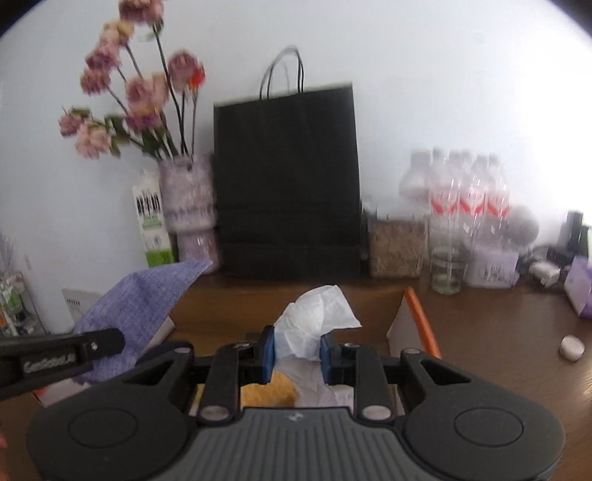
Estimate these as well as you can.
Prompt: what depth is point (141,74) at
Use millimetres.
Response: around 474 millimeters

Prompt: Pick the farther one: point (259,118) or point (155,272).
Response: point (259,118)

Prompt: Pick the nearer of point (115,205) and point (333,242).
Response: point (333,242)

